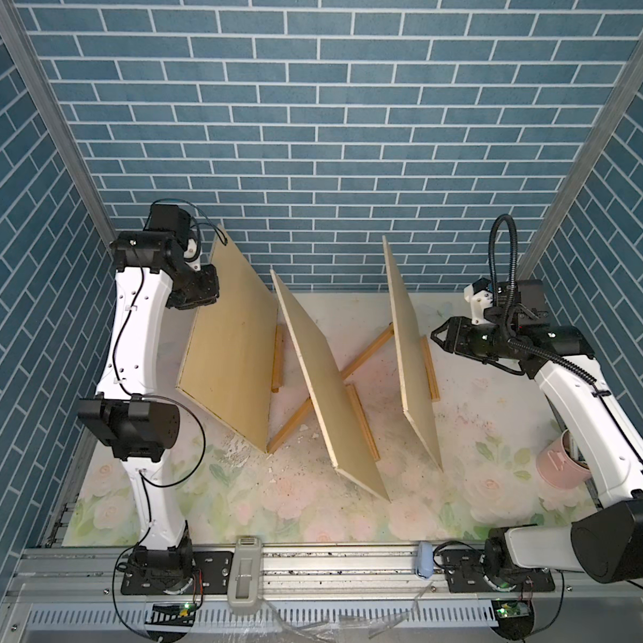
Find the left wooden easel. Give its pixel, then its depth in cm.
(277, 376), 96.7 cm
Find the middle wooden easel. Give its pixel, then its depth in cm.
(279, 378), 96.3 cm
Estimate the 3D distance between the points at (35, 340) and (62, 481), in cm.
34.2
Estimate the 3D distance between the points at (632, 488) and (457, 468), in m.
0.50
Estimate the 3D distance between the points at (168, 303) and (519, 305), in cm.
58.9
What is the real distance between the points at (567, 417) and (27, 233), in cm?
97.9
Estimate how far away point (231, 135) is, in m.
0.90
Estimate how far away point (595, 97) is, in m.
0.84
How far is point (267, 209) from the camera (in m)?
1.05
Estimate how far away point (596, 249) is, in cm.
91.9
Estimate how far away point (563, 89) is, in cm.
82.8
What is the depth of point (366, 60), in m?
0.78
